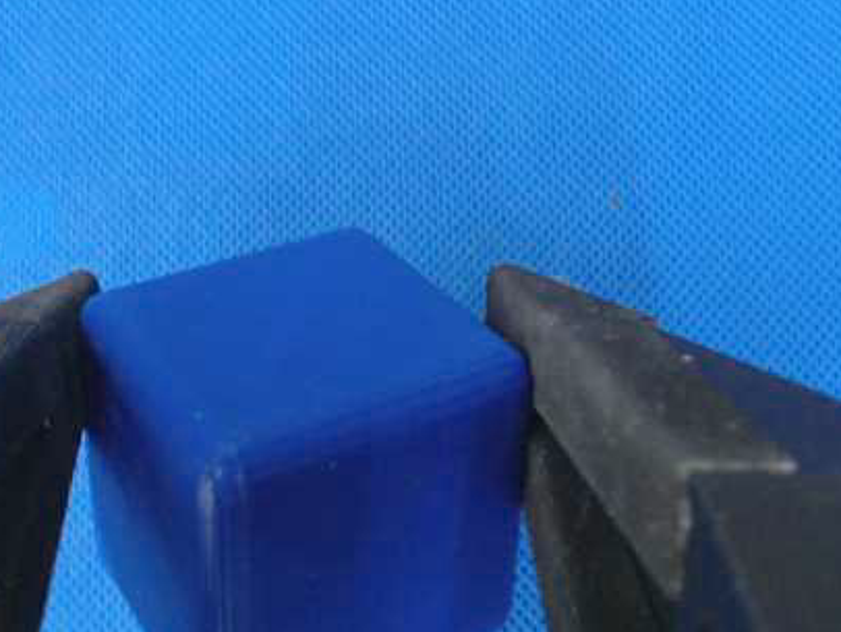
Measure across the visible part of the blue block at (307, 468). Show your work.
Actual size ≈ 4.7 cm
Edges: (91, 480), (521, 458)
Apparent size = sqrt((521 - 91)^2 + (480 - 458)^2) = 431 px
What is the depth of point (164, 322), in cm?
13.5
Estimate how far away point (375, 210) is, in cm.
21.6
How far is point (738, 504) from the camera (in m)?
0.086
